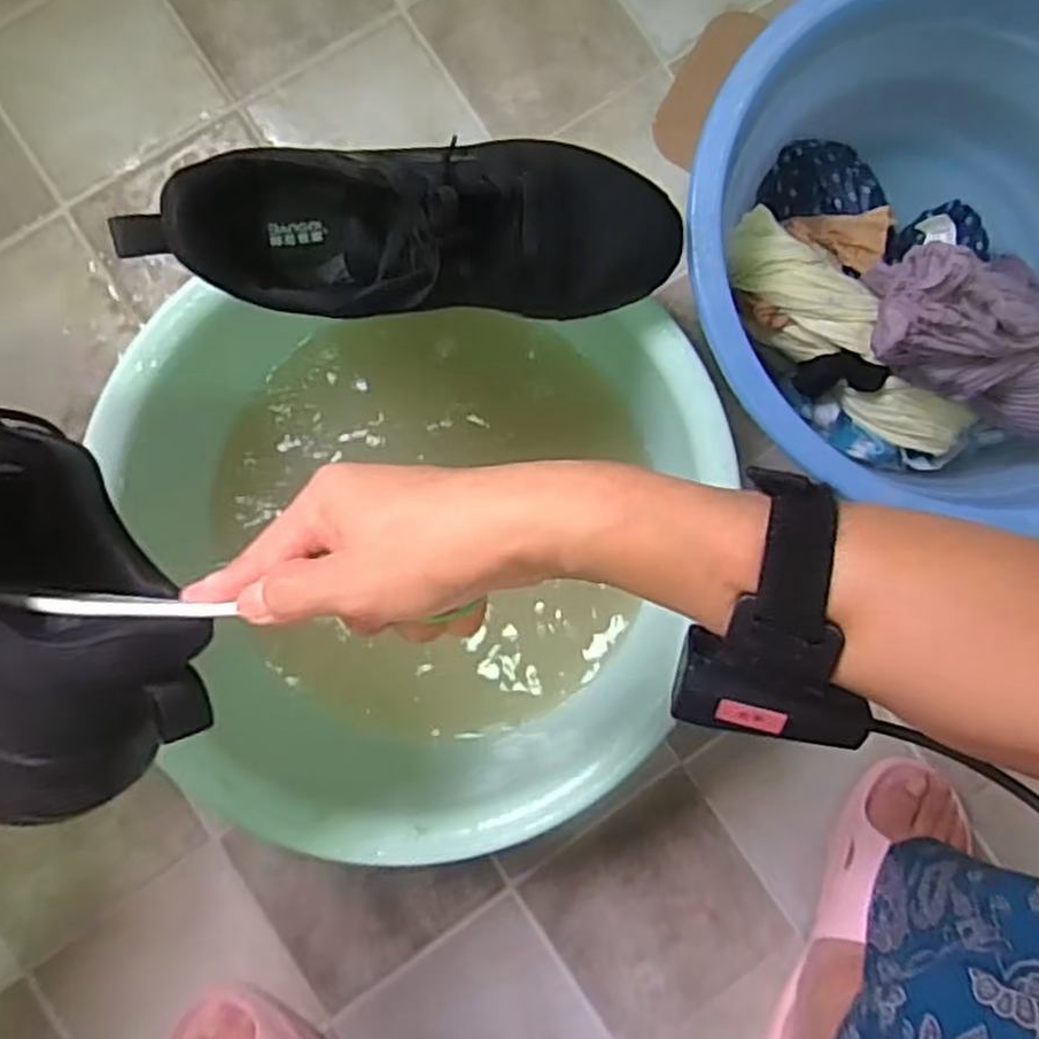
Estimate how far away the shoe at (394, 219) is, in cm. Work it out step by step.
Opposite edges: (108, 230), (684, 230)
Real span parallel to the image plane ≈ 32.0 cm
Apparent span = 684 − 108 = 576 px
Focal length ≈ 830 px
Depth = focal length × real span / apparent span = 830 × 32.0 / 576 = 46.1 cm
